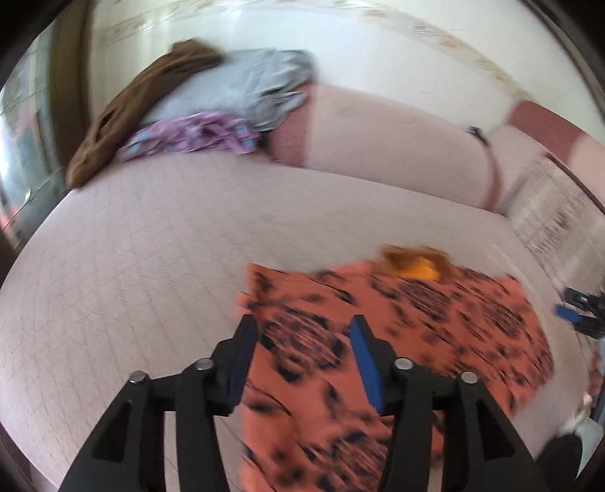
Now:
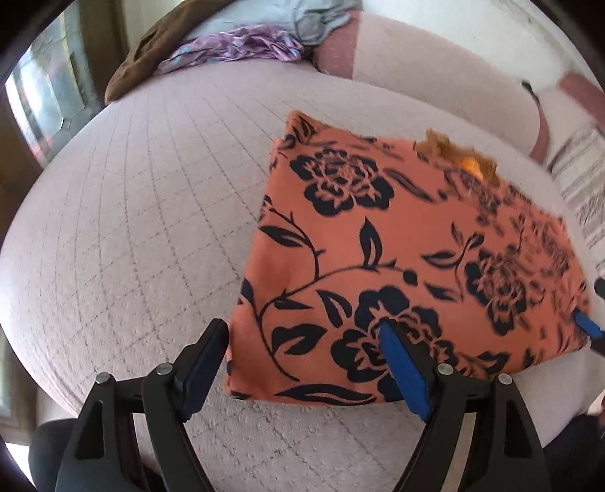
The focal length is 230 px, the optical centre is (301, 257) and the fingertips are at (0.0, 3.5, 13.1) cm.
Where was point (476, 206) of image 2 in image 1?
[424, 324]
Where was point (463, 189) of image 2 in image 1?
[412, 312]
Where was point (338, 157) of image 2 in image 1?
[295, 319]
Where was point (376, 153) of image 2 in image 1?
[330, 301]
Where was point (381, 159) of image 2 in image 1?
[334, 309]
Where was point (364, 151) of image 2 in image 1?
[319, 303]
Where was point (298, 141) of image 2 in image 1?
[259, 304]
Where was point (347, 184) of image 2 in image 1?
[306, 350]
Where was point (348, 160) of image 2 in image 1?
[304, 322]
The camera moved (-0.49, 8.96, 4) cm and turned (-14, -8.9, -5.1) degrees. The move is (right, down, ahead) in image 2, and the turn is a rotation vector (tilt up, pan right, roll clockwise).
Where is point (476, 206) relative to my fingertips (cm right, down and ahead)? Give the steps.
Same point in image 1: (424, 324)
Lens distortion: too large to triangulate
Depth ≈ 17.1 cm
Right of the camera ≈ 16.9 cm
Down from the camera ≈ -4.9 cm
Offset = (right, down, depth) - fingertips = (16.9, -4.9, 17.1) - (0.0, 3.5, 13.1) = (16.9, -8.4, 4.0) cm
Is that point where the fingertips would close? no
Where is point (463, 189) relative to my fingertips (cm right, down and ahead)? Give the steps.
Same point in image 1: (412, 312)
Lens distortion: too large to triangulate
Depth ≈ 18.1 cm
Right of the camera ≈ 16.2 cm
Down from the camera ≈ -6.8 cm
Offset = (right, down, depth) - fingertips = (16.2, -6.8, 18.1) - (0.0, 3.5, 13.1) = (16.2, -10.3, 5.0) cm
Is that point where the fingertips would close? no
